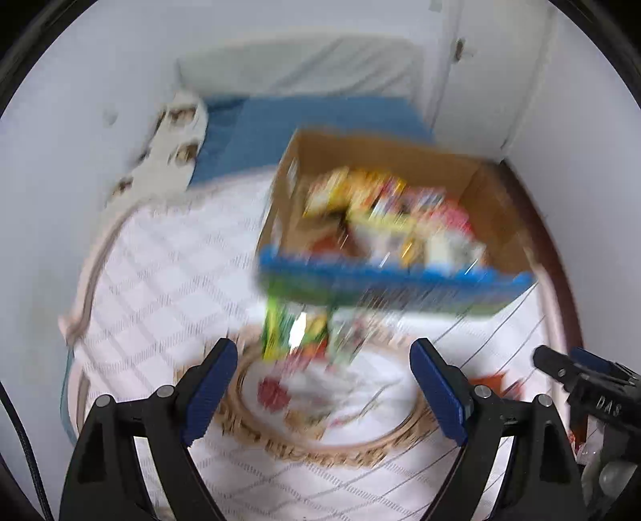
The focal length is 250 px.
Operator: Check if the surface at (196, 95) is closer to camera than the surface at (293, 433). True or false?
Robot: False.
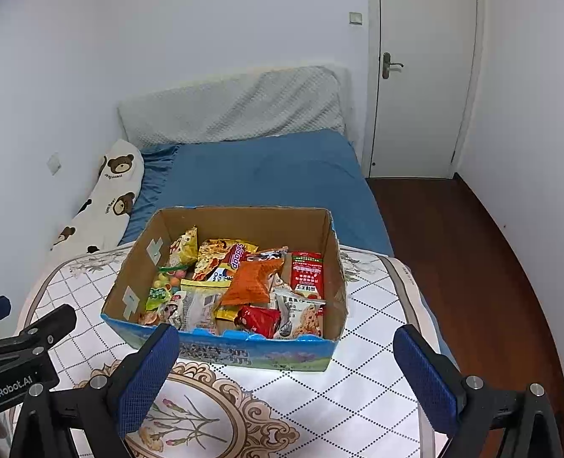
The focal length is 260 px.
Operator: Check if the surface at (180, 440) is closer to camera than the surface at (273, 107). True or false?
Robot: True.
